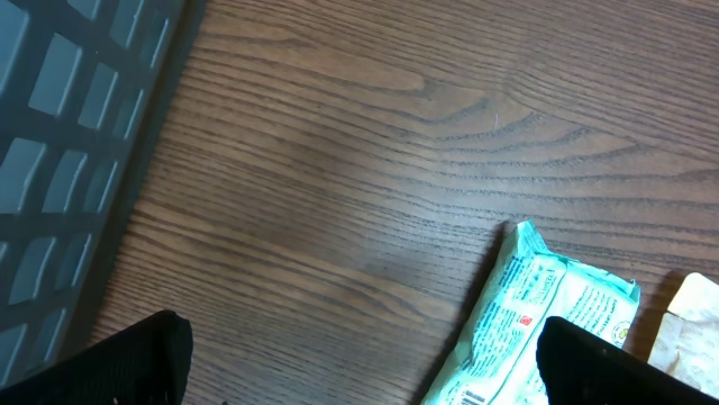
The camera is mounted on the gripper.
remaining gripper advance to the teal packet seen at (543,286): 0.074m
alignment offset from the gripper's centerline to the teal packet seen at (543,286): right by 0.092m / down by 0.045m
